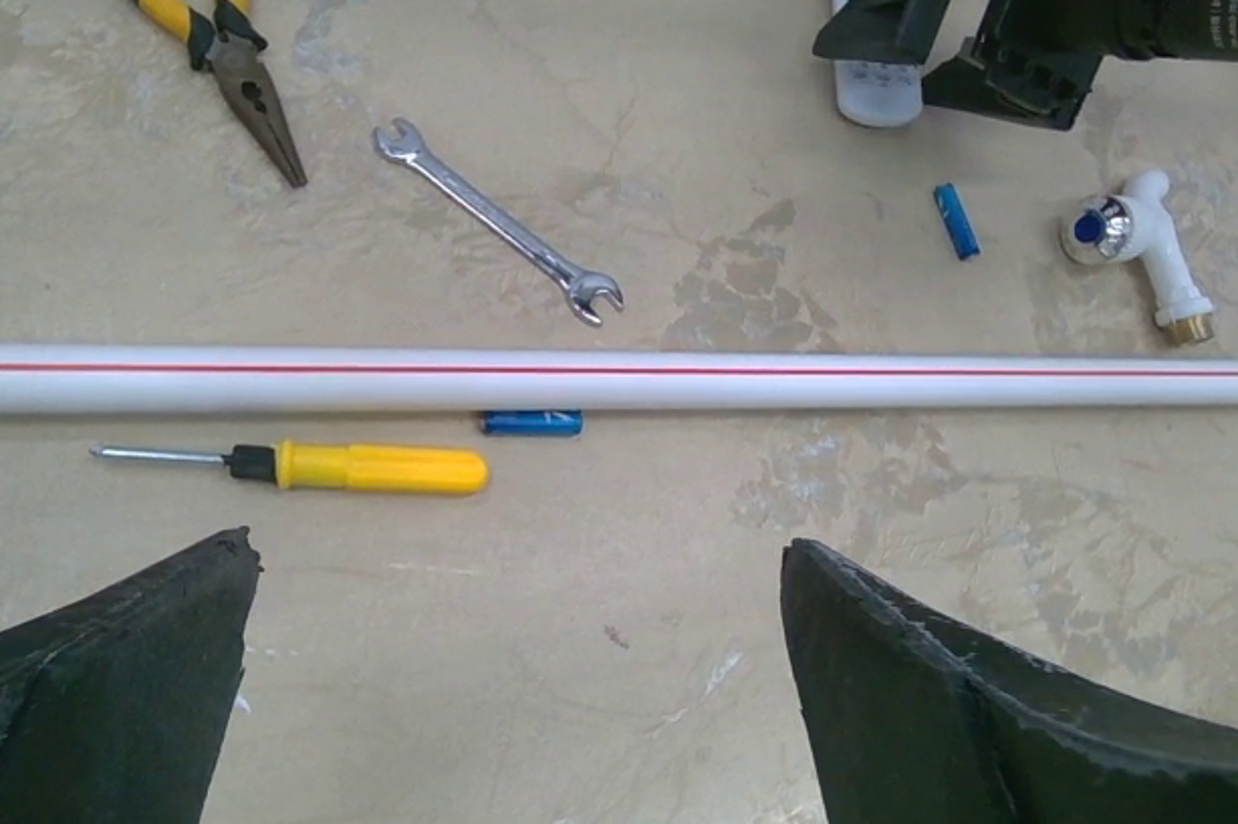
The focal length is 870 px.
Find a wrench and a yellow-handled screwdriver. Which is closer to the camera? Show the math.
Wrench: pixel (400, 144), depth ≈ 38.9 cm
Yellow-handled screwdriver: pixel (293, 466), depth ≈ 32.6 cm
Depths: 32.6 < 38.9
Answer: yellow-handled screwdriver
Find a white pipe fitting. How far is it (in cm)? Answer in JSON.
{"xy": [1120, 230], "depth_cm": 46.6}
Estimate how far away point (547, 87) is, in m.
0.42
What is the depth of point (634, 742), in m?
0.35
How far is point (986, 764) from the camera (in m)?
0.08
